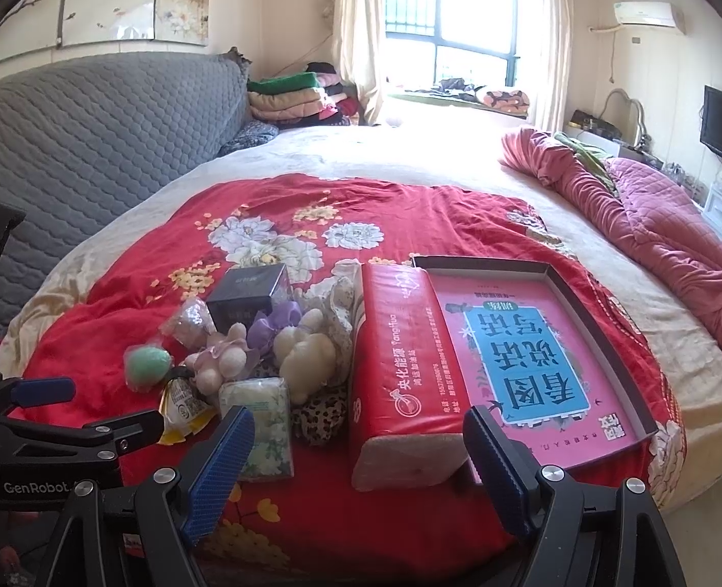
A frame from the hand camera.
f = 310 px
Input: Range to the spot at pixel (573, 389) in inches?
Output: About 11 inches.
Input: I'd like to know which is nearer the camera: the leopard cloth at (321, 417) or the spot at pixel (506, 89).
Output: It's the leopard cloth at (321, 417).
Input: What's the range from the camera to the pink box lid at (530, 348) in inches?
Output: It's about 13 inches away.
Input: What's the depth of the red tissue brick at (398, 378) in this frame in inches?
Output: Roughly 8 inches from the viewpoint.
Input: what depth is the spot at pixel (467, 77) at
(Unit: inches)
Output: 114 inches or so.
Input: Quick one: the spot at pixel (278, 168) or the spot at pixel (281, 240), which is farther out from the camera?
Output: My answer is the spot at pixel (278, 168).
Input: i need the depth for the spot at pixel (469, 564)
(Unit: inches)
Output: Roughly 7 inches.
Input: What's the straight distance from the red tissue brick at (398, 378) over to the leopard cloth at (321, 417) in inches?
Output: Around 3 inches.
